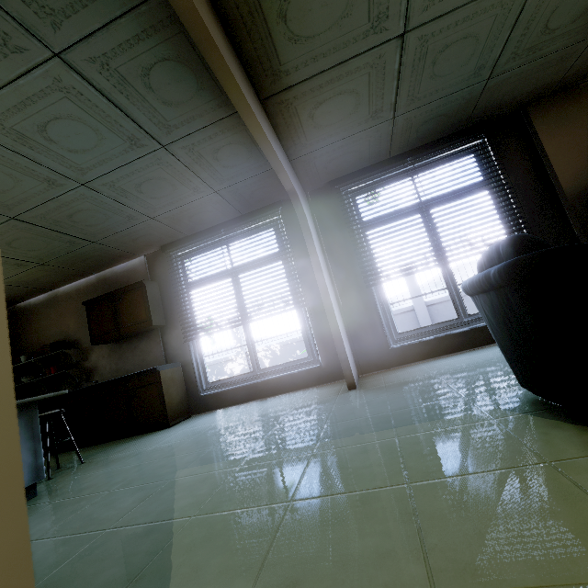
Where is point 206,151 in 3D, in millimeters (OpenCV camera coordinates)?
(-915, -1490, 3066)

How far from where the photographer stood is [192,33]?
1.55 metres

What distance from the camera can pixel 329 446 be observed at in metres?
1.80

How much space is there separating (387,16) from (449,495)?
3025mm

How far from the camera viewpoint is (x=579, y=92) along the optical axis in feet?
11.9

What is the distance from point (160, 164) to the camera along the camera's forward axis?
3084mm

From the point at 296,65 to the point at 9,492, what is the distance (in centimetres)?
296

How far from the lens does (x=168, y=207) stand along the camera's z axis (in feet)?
12.7

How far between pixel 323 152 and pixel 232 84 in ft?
6.32

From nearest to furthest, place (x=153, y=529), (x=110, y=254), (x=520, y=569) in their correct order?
(x=520, y=569)
(x=153, y=529)
(x=110, y=254)

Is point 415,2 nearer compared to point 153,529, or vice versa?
point 153,529

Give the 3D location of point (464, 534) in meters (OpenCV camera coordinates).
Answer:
(0.49, 0.69, 0.85)

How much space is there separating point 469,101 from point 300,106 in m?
2.11

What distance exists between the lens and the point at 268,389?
4.33 meters

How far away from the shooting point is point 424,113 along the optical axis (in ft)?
11.2

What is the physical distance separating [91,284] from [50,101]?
391cm

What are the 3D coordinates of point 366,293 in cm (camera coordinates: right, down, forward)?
(101, -1, 412)

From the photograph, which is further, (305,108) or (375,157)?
(375,157)

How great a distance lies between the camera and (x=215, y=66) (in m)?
1.75

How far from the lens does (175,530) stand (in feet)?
4.27

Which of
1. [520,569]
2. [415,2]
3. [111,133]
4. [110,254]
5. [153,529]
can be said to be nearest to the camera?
[520,569]

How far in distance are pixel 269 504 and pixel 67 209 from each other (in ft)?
12.4
